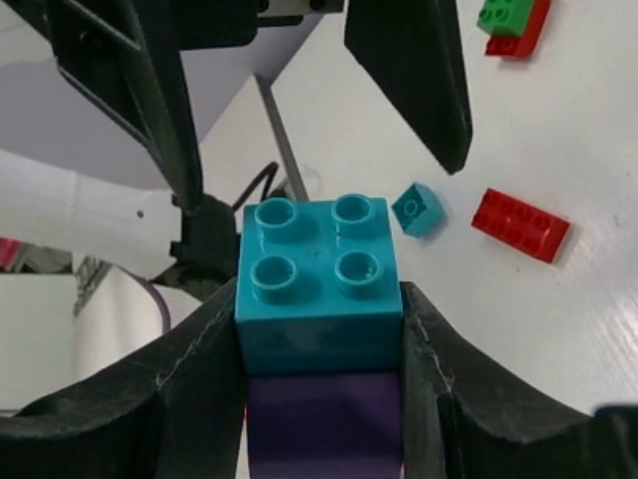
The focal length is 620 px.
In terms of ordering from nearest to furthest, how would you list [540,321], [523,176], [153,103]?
[153,103] < [540,321] < [523,176]

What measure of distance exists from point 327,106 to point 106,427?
2.043 ft

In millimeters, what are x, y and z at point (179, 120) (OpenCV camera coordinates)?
(-34, -29, 151)

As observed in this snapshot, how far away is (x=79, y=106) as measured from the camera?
0.773 metres

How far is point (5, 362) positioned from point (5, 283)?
0.284 meters

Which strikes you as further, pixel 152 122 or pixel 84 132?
pixel 84 132

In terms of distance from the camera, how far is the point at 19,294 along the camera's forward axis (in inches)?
92.27

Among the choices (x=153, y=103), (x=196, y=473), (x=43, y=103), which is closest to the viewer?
(x=196, y=473)

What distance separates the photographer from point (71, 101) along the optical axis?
76.7cm

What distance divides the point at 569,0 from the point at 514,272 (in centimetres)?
20.7

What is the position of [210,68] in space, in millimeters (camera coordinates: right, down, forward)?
(-136, -216, 783)

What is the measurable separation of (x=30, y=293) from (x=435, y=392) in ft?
8.330

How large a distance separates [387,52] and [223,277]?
0.409 metres

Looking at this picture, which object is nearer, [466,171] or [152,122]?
[152,122]

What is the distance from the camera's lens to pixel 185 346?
99 millimetres

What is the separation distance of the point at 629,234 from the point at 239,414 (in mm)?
328

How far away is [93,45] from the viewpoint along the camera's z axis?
0.163m

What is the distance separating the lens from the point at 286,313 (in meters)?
0.114

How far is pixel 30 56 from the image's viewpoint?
0.964 ft

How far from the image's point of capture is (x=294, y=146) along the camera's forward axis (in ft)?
2.289

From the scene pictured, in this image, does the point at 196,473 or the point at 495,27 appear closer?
the point at 196,473

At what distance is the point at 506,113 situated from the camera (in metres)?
0.471

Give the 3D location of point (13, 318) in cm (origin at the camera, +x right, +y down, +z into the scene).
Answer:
(-111.0, 28.5, 231.1)
